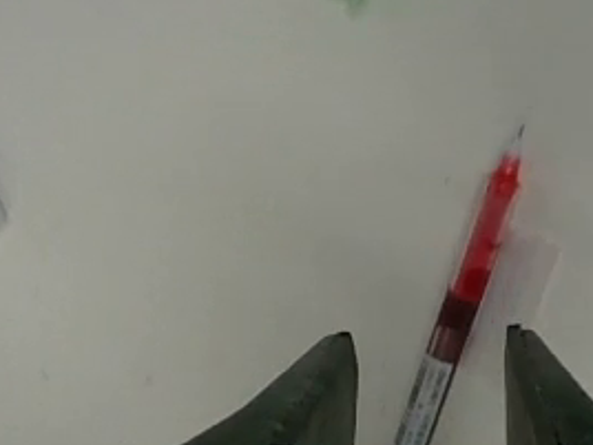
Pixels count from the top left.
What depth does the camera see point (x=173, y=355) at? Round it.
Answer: Roughly 28 cm from the viewpoint.
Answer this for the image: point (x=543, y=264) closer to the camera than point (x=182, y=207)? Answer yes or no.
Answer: Yes
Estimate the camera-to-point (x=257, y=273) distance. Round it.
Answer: The camera is 26 cm from point (x=257, y=273).
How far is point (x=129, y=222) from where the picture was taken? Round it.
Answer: I'd say 28 cm.
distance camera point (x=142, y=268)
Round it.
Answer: Point (x=142, y=268) sits about 28 cm away.
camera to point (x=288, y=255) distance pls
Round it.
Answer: 26 cm from the camera.
